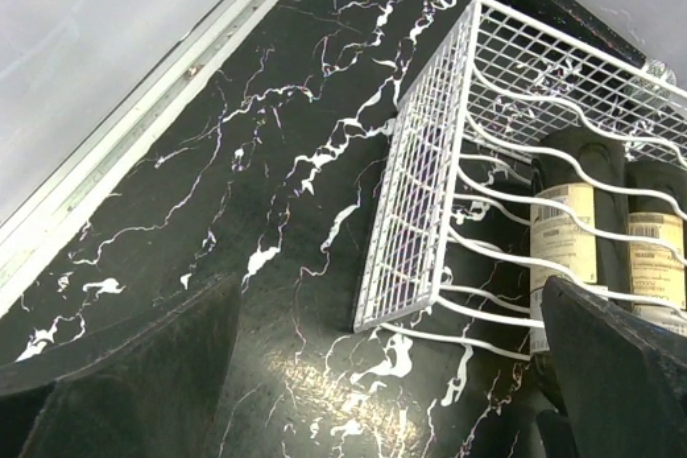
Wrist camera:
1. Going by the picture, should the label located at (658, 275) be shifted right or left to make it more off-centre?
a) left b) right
b
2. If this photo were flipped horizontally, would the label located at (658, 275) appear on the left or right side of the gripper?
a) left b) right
a
